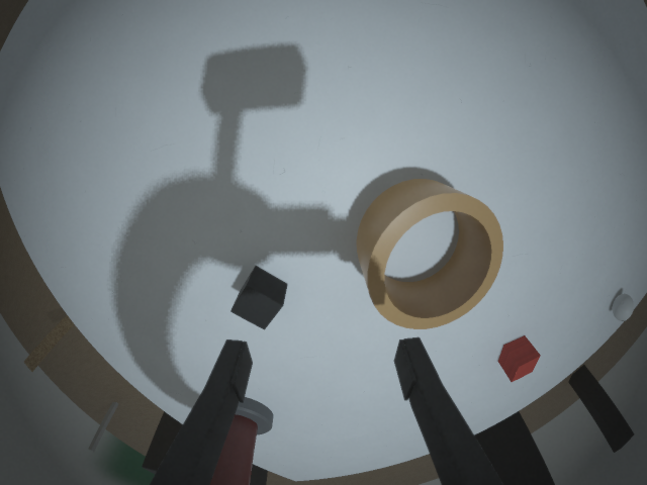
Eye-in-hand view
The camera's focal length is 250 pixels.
Depth-wise, of the block at x=260, y=298 and the point at x=332, y=305, the nearer is the block at x=260, y=298.
The distance from the camera to the point at x=359, y=139 is 15.9 centimetres.
The camera's distance to the point at x=229, y=293 comes out to 20.6 centimetres.
